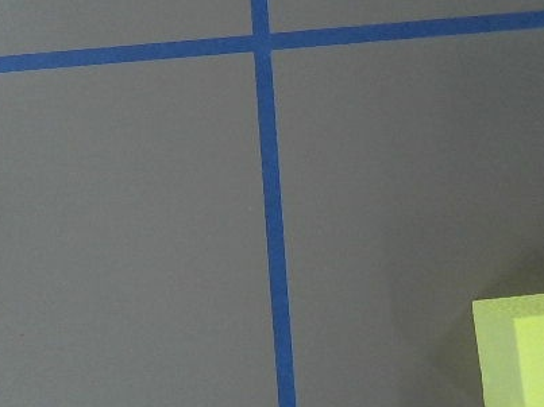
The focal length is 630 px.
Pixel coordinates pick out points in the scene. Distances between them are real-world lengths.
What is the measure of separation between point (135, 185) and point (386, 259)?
152 mm

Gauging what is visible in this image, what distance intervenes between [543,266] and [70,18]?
309 millimetres

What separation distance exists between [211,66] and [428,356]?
0.685ft

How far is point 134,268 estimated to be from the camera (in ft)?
1.19

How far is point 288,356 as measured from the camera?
0.36 m

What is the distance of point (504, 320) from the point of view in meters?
0.32

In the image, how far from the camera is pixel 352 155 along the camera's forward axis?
0.37 meters

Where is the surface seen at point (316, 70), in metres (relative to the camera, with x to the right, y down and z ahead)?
(0.026, -0.078, 0.368)

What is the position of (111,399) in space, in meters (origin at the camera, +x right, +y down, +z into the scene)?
(-0.094, 0.115, 0.362)

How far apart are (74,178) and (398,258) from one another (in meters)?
0.20

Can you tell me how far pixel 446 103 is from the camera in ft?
1.21

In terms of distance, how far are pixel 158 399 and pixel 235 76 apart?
19.5 cm

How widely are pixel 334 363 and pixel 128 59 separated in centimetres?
21.4

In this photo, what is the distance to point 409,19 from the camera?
1.210 feet

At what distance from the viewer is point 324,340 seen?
0.36m

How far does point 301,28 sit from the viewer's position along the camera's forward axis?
0.37 meters

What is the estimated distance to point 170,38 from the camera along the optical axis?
0.37 meters

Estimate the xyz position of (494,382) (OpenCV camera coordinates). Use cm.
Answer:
(11.6, 9.4, 34.1)
